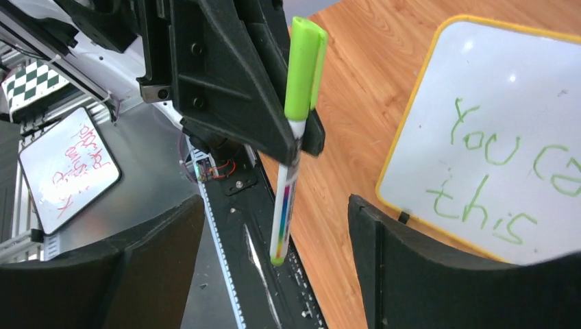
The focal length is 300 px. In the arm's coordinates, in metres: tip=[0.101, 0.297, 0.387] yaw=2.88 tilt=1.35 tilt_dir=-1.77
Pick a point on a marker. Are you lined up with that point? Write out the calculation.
Marker: pixel (286, 185)
Spot straight below the gripper: (278, 205)
Error right in the picture: about 0.007 m
Error up in the picture: about 0.006 m
Picture right, in the arm's axes = (cos(yaw), sin(yaw)) = (cos(2.88), sin(2.88)) = (-0.966, 0.259)
Picture up, in the arm's axes = (-sin(yaw), cos(yaw)) = (-0.259, -0.966)
Move = error right * picture right + error up * picture up = 0.007 * (-0.966, 0.259) + 0.006 * (-0.259, -0.966) = (-0.008, -0.004) m
Goal = tip + move = (0.101, 0.297) + (-0.008, -0.004) = (0.093, 0.293) m
Distance to move = sqrt((-0.008)^2 + (-0.004)^2) = 0.009 m
Lined up (within 0.02 m)? 0.009 < 0.02, so yes
